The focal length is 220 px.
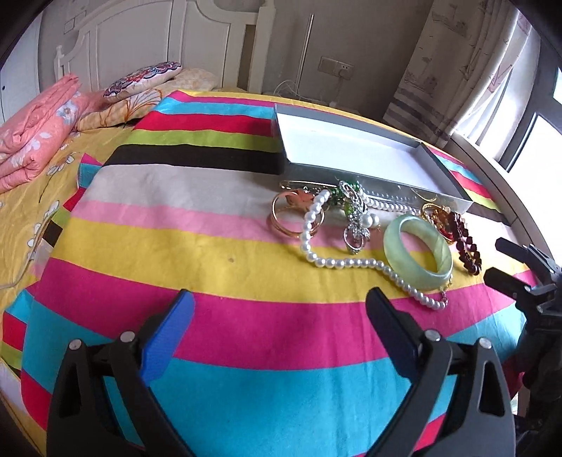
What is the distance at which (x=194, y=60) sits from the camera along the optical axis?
76.2cm

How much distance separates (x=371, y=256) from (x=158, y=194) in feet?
0.631

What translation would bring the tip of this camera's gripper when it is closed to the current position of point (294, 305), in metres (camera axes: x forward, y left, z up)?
(0.001, -0.009, -0.011)

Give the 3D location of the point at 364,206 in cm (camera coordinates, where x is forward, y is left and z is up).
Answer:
(16.7, -6.9, 2.1)

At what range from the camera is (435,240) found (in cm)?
17.7

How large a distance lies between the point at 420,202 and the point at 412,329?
20.5 cm

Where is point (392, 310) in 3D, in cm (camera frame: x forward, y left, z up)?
(8.1, -4.9, -3.4)

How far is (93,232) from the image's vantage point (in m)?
0.132

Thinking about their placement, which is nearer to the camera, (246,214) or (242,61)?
(246,214)

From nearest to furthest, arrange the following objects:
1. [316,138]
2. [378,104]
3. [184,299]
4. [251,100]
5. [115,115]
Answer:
[184,299], [316,138], [251,100], [115,115], [378,104]

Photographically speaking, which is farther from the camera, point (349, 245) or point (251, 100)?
point (251, 100)

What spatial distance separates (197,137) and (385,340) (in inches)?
11.00

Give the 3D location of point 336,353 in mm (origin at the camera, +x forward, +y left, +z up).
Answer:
(114, -34, -74)

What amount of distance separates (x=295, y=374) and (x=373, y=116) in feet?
4.179

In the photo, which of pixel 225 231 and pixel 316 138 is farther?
pixel 316 138

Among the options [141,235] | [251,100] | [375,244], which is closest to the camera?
[141,235]

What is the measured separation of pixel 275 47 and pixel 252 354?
116.0 centimetres

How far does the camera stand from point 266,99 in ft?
1.271

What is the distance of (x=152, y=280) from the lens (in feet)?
0.404

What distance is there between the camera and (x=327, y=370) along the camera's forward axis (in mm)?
106

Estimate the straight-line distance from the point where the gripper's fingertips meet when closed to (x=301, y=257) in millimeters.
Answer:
34

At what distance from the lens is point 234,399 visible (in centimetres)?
8.9

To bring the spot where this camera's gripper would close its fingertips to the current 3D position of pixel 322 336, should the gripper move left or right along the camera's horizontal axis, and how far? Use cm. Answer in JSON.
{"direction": "right", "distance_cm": 2.6}

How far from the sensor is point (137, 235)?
141mm

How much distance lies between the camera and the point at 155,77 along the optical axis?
575 millimetres

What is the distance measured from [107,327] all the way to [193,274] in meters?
0.073

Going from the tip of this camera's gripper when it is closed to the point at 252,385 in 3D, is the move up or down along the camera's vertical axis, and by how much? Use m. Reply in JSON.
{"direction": "down", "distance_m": 0.049}
